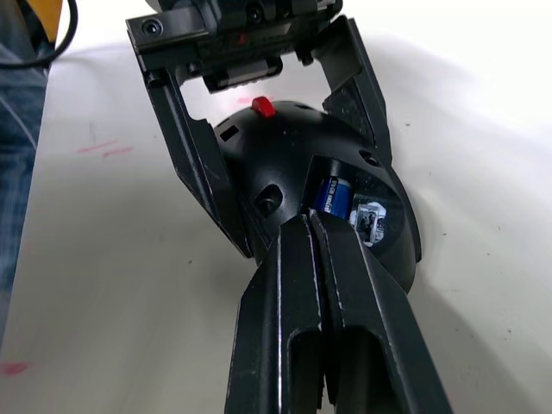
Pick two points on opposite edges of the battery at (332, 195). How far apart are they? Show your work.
True span ≈ 1.1 cm
Edge pixels: (318, 191), (350, 201)
Apparent span = sqrt((350 - 318)^2 + (201 - 191)^2) = 34 px
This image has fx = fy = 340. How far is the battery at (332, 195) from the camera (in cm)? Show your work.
Distance from the camera = focal length * true span / apparent span = 340 * 1.1 / 34 = 11.0 cm
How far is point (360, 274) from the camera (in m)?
0.065
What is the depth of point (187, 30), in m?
0.107
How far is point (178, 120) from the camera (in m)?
0.110
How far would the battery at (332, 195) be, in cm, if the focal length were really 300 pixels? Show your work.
Distance from the camera = focal length * true span / apparent span = 300 * 1.1 / 34 = 9.7 cm
